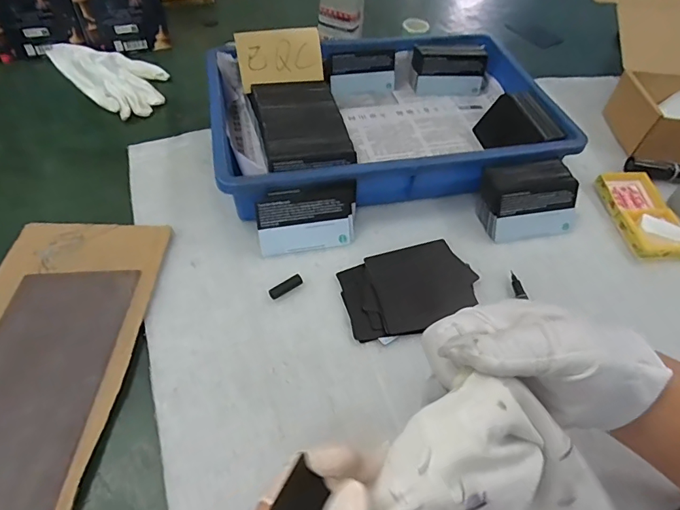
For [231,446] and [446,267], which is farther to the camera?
[446,267]

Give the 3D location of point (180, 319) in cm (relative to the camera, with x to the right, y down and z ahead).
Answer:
(-13.3, 5.4, 37.9)

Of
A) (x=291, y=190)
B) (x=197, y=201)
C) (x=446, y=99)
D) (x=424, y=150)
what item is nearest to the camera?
(x=291, y=190)

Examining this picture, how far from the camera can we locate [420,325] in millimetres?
380

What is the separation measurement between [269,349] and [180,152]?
26.3 cm

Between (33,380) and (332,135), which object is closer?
(33,380)

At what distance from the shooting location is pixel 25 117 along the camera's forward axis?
53.6 centimetres

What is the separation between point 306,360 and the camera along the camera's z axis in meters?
0.365

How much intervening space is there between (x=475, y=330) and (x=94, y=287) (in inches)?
12.60

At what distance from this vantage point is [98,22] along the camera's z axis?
1.944 ft

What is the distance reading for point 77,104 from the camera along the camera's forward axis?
55.6 centimetres

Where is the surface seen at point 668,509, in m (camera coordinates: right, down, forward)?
(0.222, 0.172, 0.308)

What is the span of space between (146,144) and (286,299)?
26.5cm

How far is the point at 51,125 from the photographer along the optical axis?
53.1cm

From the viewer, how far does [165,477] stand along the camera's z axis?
0.308m

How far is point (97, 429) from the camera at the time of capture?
12.54 inches

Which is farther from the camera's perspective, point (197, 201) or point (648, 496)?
point (197, 201)

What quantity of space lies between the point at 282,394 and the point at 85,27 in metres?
0.550

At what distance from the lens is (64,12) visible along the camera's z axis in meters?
0.588

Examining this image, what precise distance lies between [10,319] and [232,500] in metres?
0.233

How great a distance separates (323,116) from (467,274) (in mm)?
222

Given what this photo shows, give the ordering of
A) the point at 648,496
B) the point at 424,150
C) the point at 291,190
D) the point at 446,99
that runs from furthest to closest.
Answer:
the point at 446,99, the point at 424,150, the point at 291,190, the point at 648,496

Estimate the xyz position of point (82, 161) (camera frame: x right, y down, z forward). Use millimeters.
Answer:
(-281, -102, 498)
